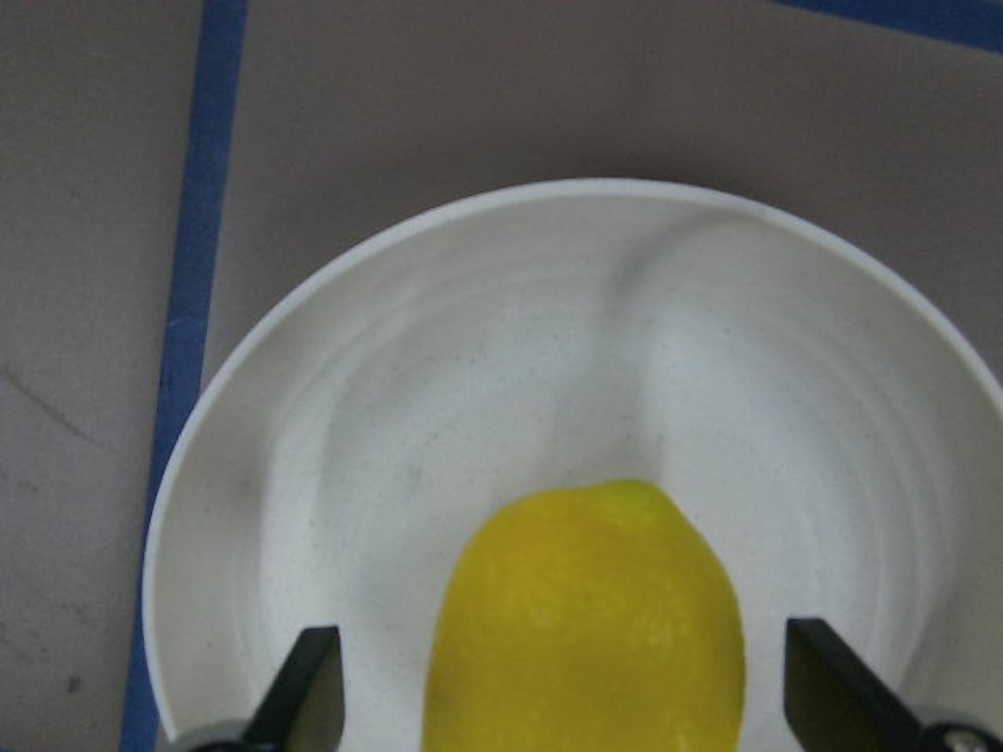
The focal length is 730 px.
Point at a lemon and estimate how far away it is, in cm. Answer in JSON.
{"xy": [590, 627], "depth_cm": 12.8}
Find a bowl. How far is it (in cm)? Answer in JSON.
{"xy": [566, 332], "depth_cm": 16.8}
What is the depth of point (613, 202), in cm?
14.7
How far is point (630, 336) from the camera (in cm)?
16.8
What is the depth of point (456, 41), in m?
0.162
